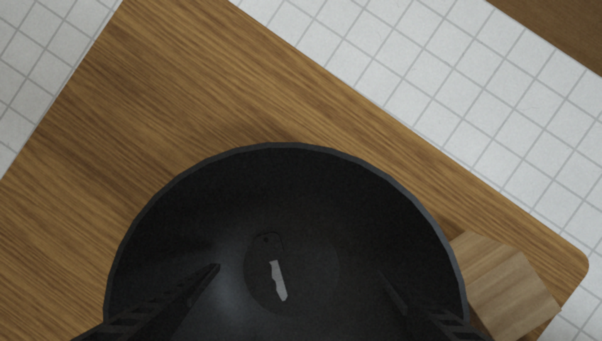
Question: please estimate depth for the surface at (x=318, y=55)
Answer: 0.173 m, roughly.

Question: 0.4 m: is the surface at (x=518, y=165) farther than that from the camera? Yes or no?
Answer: no

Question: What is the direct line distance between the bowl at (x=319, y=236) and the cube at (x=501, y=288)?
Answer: Roughly 0.114 m.

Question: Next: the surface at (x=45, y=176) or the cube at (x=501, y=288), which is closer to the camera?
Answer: The cube at (x=501, y=288) is the nearer one.

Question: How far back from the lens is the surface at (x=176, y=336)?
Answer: The surface at (x=176, y=336) sits about 0.140 m away.

